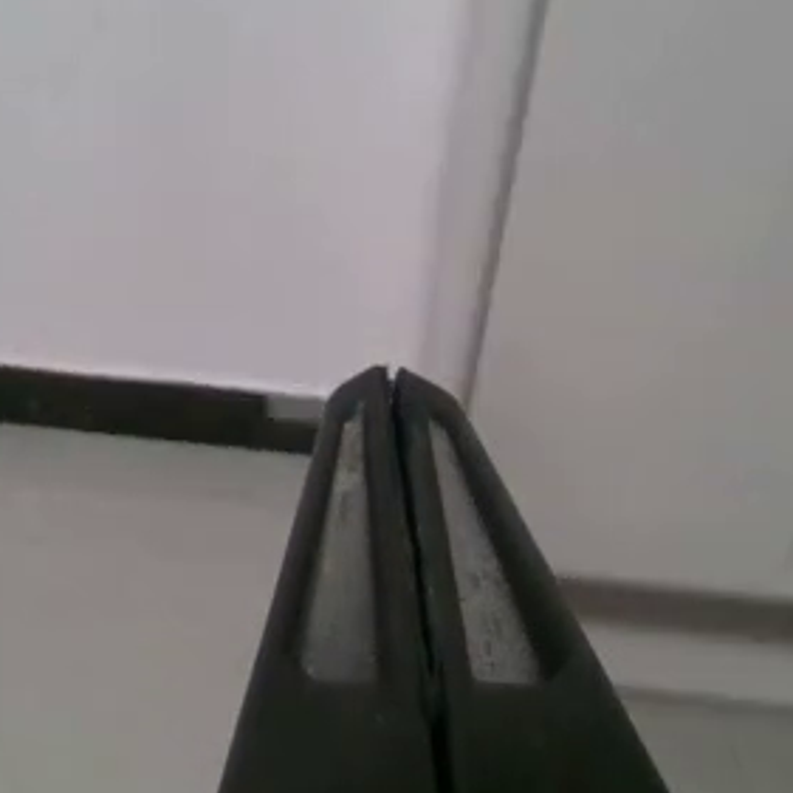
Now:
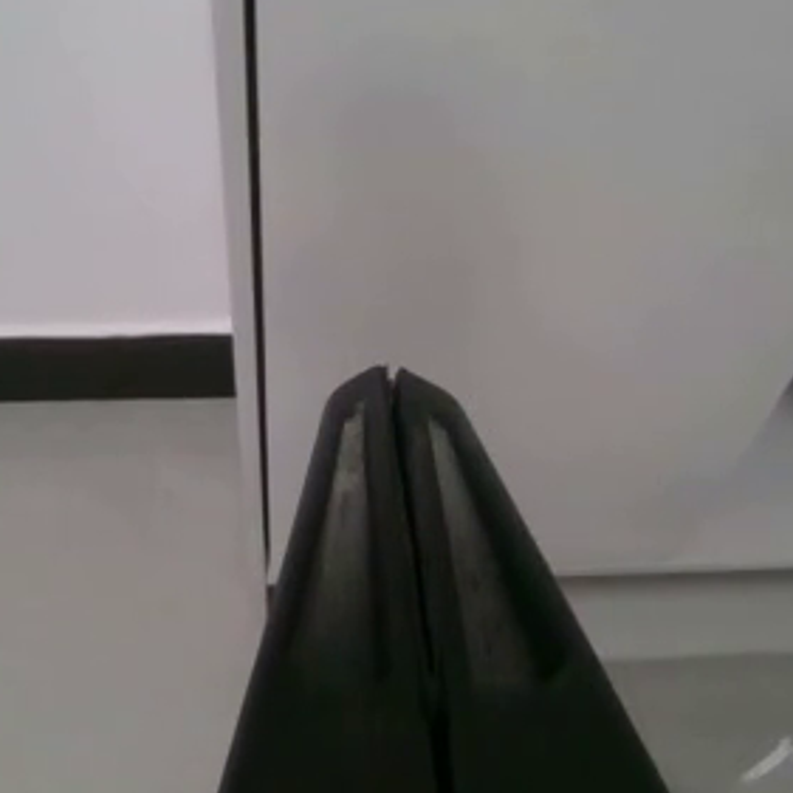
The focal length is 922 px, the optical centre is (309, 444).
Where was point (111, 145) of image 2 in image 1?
[342, 244]
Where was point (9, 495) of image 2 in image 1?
[212, 509]
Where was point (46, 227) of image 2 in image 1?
[279, 302]
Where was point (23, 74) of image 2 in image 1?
[293, 187]
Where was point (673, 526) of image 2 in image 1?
[760, 545]
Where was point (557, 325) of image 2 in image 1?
[686, 351]
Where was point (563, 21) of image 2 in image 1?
[708, 141]
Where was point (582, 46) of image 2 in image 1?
[719, 157]
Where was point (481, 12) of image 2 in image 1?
[661, 132]
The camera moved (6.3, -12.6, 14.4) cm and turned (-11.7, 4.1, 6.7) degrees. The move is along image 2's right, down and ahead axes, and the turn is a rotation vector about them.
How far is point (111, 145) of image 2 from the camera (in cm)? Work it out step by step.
In image 1: (342, 244)
Lens distortion: small
Without the rotation = (342, 244) rotated by (11.7, -4.1, -6.7) degrees = (239, 36)
Shift in x = 239 − 111 = 128 px
Pixels from centre = 239 − 309 = -70 px
Depth = (focal length × move right − pixels from centre × move ahead) / shift = (922 × 6.3 − (-70) × 14.4) / 128 = (5808.6 − (-1008)) / 128 = 6816.6 / 128 = 53.3 cm
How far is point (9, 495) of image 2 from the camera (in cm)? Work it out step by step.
In image 1: (212, 509)
Lens distortion: small
Without the rotation = (212, 509) rotated by (11.7, -4.1, -6.7) degrees = (141, 335)
Shift in y = 335 − 495 = -160 px
Pixels from centre = 335 − 444 = -109 px
Depth = (focal length × move down − pixels from centre × move ahead) / shift = (922 × (-12.6) − (-109) × 14.4) / (-160) = (-11617.2 − (-1569.6)) / (-160) = -10047.6 / (-160) = 62.8 cm
